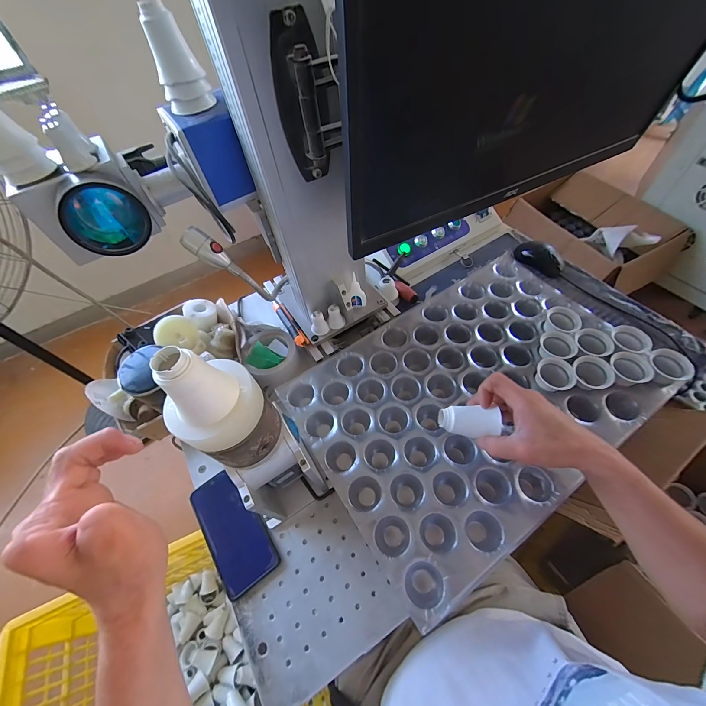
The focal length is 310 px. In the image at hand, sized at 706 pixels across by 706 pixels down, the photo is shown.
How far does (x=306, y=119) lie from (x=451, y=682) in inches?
23.69

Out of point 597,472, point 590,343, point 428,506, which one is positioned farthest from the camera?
point 590,343

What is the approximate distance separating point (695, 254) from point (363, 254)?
1.985 meters

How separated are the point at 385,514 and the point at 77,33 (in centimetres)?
210.6

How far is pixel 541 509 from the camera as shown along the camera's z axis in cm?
40.0

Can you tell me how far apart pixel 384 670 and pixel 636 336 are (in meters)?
0.642

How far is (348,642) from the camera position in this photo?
38.1 centimetres

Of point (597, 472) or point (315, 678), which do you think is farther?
point (315, 678)

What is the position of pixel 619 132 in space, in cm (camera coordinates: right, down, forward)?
(39.1, -32.3, 45.4)

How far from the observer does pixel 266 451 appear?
0.317 meters

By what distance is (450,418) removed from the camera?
381 millimetres

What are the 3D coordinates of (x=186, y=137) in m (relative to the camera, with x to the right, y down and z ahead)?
(-0.198, -0.256, 0.367)

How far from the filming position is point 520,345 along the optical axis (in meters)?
0.541

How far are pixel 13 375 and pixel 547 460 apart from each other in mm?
2539

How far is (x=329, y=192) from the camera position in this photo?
41.6 cm

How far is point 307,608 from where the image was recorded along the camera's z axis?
1.317ft

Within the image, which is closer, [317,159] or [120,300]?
[317,159]

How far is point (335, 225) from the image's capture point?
0.457m

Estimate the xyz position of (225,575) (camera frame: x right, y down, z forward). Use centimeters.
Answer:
(-17.1, 30.0, 41.7)

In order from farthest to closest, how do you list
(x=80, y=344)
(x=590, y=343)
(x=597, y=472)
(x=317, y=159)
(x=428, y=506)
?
(x=80, y=344)
(x=590, y=343)
(x=428, y=506)
(x=317, y=159)
(x=597, y=472)

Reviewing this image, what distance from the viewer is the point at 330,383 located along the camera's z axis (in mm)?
516

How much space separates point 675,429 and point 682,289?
4.510 ft

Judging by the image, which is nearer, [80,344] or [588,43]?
[588,43]
